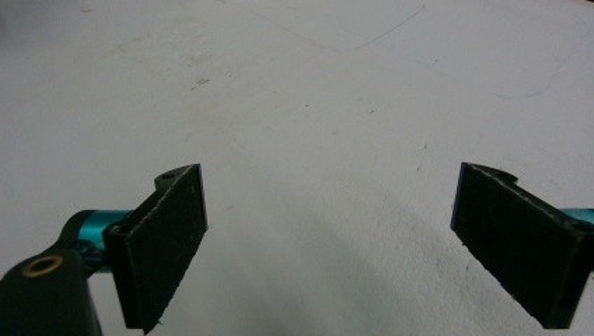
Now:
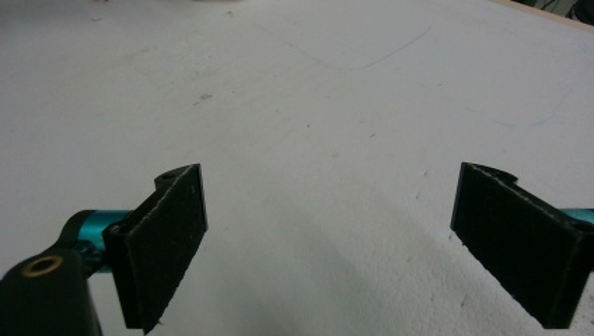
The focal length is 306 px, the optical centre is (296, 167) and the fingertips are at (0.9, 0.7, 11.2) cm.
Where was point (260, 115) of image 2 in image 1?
[259, 97]
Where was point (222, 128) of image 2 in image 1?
[220, 110]
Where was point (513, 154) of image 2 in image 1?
[511, 125]
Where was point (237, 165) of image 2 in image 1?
[237, 146]
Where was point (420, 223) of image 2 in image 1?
[422, 193]
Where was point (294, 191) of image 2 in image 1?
[296, 168]
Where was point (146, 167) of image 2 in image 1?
[146, 152]
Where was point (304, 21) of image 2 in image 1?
[298, 5]
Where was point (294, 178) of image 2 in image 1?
[295, 156]
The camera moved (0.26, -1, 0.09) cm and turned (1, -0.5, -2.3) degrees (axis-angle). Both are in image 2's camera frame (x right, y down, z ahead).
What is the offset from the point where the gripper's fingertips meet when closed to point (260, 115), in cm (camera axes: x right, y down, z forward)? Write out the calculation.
Match in image 1: (259, 97)
Lens distortion: small
With the camera's turn undone = (259, 97) rotated by (-1, 0.5, 2.3) degrees = (265, 101)
Shift in y = 101 - 115 = -14 px
Pixels from centre = 101 - 167 = -66 px
Depth = (focal length * move down - pixels from centre * move ahead) / shift = (306 * (-1) - (-66) * 0.09) / (-14) = (-306 - (-5.94)) / (-14) = -300.06 / (-14) = 21.4 cm
Right of the camera = (x - centre x) * depth / focal length = (260 - 296) * 21.4 / 306 = -2.5 cm
Down from the camera = (y - centre y) * depth / focal length = (115 - 167) * 21.4 / 306 = -3.6 cm
From the fingertips = (right, down, depth) - fingertips = (-2.5, -3.6, 21.4) - (0.9, 0.7, 11.2) = (-3.4, -4.3, 10.2) cm
Is that point where the fingertips would close? no
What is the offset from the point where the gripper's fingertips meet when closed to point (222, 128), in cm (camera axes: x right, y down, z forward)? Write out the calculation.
Match in image 1: (220, 110)
Lens distortion: small
With the camera's turn undone = (220, 110) rotated by (-1, 0.5, 2.3) degrees = (225, 113)
Shift in y = 113 - 128 = -15 px
Pixels from centre = 113 - 167 = -54 px
Depth = (focal length * move down - pixels from centre * move ahead) / shift = (306 * (-1) - (-54) * 0.09) / (-15) = (-306 - (-4.86)) / (-15) = -301.14 / (-15) = 20.1 cm
Right of the camera = (x - centre x) * depth / focal length = (222 - 296) * 20.1 / 306 = -4.9 cm
Down from the camera = (y - centre y) * depth / focal length = (128 - 167) * 20.1 / 306 = -2.6 cm
From the fingertips = (right, down, depth) - fingertips = (-4.9, -2.6, 20.1) - (0.9, 0.7, 11.2) = (-5.8, -3.3, 8.9) cm
Is that point where the fingertips would close? no
